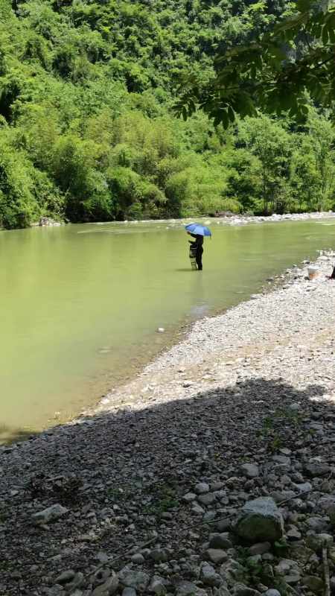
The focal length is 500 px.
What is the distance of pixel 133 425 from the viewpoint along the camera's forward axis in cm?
608

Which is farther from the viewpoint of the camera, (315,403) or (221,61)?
(315,403)

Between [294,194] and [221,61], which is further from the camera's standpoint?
[294,194]

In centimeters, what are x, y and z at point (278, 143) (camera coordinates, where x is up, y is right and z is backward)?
(2151, 1550, -7025)

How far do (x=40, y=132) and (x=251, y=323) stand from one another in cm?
5221

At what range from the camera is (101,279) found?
19.9 meters

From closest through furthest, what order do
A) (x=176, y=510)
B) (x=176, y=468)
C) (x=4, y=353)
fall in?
(x=176, y=510)
(x=176, y=468)
(x=4, y=353)

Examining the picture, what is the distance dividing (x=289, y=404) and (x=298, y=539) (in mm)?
2912

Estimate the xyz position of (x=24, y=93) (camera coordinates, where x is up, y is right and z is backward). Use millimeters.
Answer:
(26453, -18454, -65312)

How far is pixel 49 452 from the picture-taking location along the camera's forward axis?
18.1 feet

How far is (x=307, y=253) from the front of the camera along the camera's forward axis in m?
25.5

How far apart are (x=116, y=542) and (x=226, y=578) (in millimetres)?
887

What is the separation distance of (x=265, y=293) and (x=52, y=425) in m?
10.2

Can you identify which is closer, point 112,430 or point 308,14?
point 308,14

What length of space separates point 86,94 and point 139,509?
7586cm

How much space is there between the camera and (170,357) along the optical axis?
9.78 m

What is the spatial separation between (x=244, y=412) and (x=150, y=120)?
240 ft

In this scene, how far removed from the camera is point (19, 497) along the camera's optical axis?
4.36 meters

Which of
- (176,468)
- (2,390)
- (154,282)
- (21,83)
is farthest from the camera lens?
(21,83)

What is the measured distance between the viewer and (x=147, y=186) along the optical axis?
61281 mm

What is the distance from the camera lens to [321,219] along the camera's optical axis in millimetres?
55031

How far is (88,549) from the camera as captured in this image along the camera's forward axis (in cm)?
343

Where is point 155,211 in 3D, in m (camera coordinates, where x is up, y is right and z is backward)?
(10.68, -1.53, -62.66)
